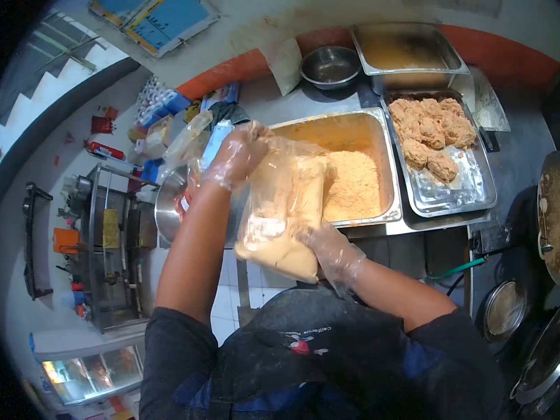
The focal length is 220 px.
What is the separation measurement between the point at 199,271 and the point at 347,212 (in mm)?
369

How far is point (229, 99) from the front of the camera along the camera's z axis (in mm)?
742

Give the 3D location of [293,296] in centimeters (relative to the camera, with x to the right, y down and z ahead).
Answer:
(2.3, 16.0, 37.6)

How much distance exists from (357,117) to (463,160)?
13.52 inches

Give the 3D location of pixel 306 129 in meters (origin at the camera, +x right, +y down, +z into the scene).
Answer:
(0.062, -0.202, 0.508)

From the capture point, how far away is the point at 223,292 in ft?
5.301

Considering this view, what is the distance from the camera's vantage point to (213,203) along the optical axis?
30.7 cm

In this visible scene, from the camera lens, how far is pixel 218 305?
5.397 ft

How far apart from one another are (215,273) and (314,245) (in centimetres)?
16.7

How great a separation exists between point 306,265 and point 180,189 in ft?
1.963

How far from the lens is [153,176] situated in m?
2.069

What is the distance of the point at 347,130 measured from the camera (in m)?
0.501

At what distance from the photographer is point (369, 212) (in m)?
0.515

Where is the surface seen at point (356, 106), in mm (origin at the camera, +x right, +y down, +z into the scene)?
(230, -327, 581)

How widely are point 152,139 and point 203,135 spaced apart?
1.683m

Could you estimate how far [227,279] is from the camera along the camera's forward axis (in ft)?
5.275

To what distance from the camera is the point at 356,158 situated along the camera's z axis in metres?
0.539
